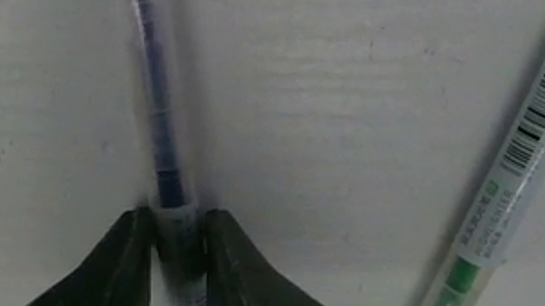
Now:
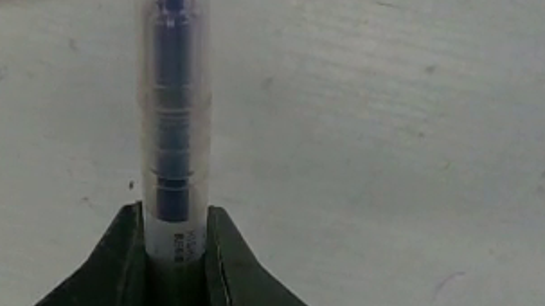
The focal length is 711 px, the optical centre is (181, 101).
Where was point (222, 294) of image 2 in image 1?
on the gripper
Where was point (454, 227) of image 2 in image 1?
out of view
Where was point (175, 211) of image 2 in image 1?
on the gripper
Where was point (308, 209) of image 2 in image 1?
out of view
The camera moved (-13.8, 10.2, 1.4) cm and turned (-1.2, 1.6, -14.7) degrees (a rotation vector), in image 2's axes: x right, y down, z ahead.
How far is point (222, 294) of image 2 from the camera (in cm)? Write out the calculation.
In image 1: it moves with the camera, so can't triangulate
Depth ≈ 9.5 cm
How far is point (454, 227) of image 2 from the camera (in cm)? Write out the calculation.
In image 1: out of view, so can't triangulate
Depth ≈ 19.3 cm
